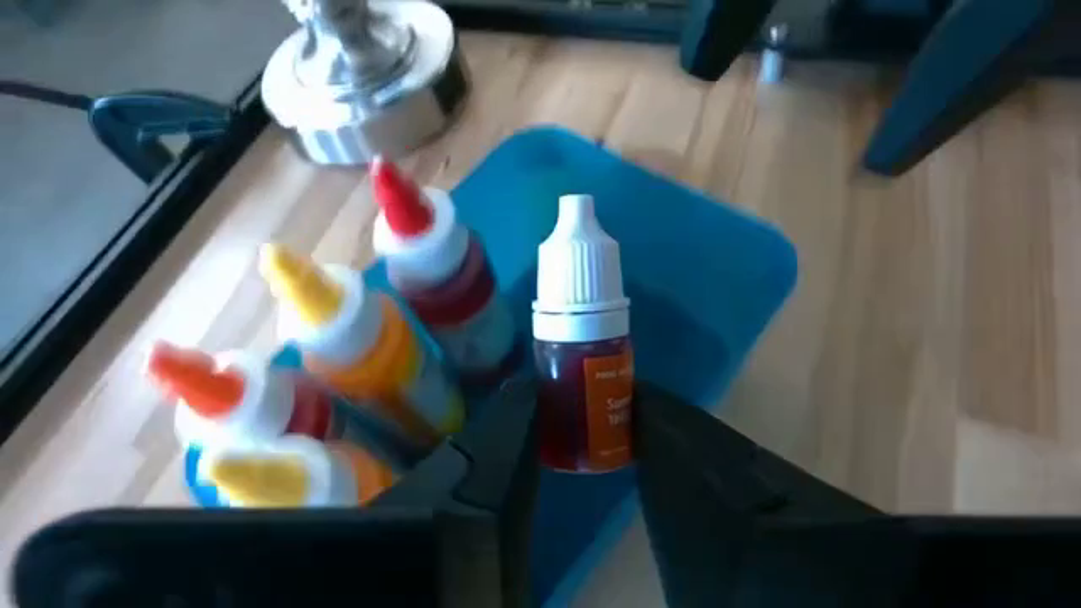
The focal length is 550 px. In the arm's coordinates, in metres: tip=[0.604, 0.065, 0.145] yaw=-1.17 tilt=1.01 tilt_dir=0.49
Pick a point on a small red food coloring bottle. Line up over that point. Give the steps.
Small red food coloring bottle: at (583, 362)
Going straight down, the gripper lands at: (594, 403)
Error right in the picture ~ -0.001 m
Error up in the picture ~ -0.001 m
Picture right, in the arm's axes = (cos(yaw), sin(yaw)) = (cos(-1.17), sin(-1.17)) = (0.390, -0.921)
Picture up, in the arm's axes = (-sin(yaw), cos(yaw)) = (0.921, 0.390)
Move = error right * picture right + error up * picture up = -0.001 * (0.390, -0.921) + (-0.001) * (0.921, 0.390) = (-0.001, 0.001) m
New position = tip + move = (0.604, 0.065) + (-0.001, 0.001) = (0.603, 0.066) m
Distance to move = sqrt((-0.001)**2 + 0.001**2) = 0.001 m
Lined up before the move (within 0.02 m)? 0.001 < 0.02, so yes
